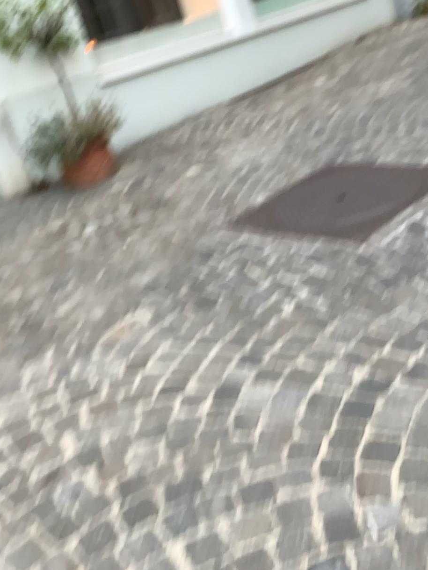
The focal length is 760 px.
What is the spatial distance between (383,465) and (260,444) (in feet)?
1.13

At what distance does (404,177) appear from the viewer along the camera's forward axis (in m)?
3.53

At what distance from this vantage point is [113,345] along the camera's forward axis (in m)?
2.81

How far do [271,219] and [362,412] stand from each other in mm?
1648

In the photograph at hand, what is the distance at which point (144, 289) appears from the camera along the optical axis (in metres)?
3.22

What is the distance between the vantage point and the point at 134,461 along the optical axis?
2117 mm

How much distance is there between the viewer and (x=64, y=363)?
2776mm

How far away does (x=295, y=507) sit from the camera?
5.87ft

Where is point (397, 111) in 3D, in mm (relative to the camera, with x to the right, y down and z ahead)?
(1152, -1087, 4652)

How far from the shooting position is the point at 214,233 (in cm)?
362

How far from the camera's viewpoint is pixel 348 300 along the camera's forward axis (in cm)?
262

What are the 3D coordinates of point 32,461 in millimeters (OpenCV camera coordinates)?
(-520, 505, 2243)

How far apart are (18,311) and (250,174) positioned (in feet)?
5.40

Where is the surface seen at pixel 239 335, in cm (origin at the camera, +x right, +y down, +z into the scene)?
(9, 17, 262)

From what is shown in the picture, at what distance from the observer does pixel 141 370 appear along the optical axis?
2.58m
